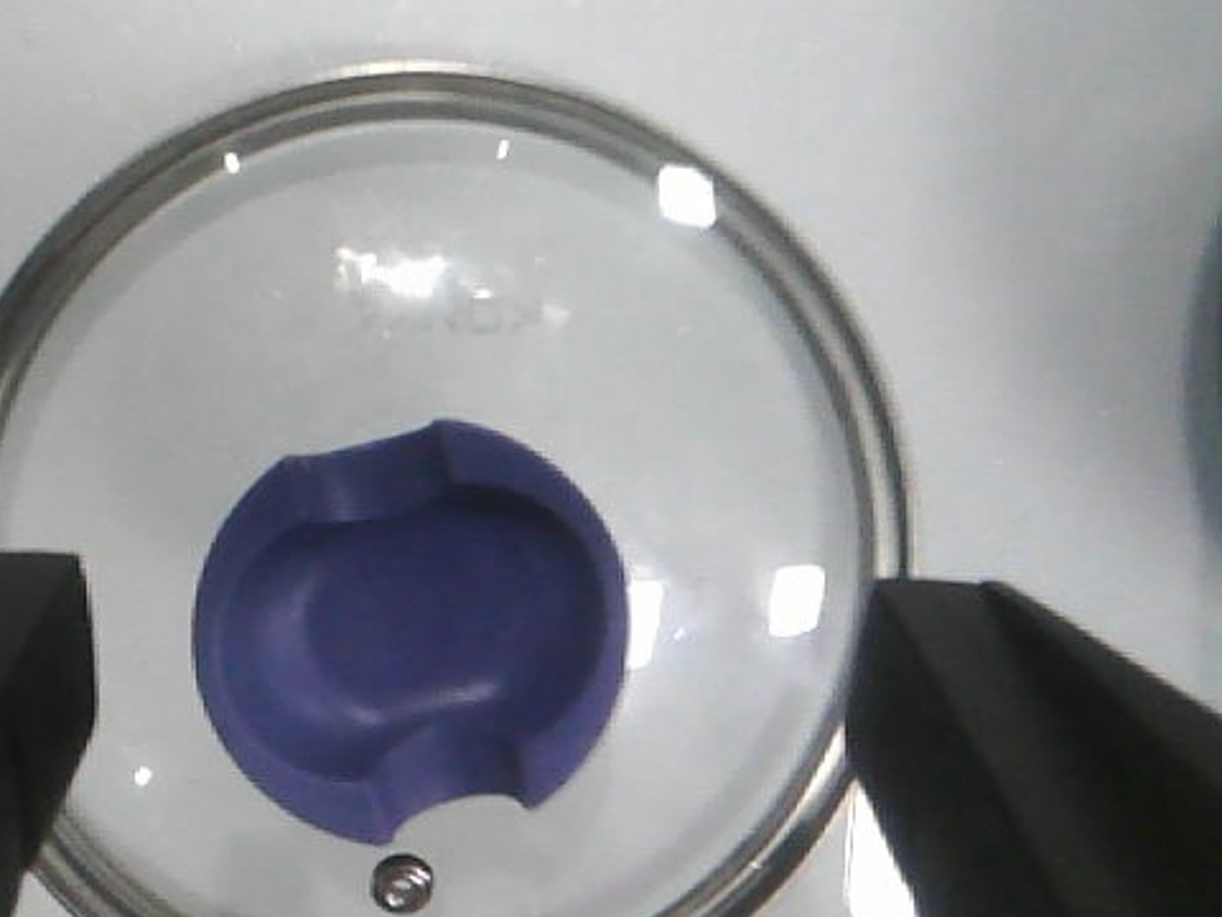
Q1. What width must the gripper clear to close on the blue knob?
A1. 0.060 meters.

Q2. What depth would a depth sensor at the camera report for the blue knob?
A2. 0.177 meters.

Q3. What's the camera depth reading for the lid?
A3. 0.225 meters.

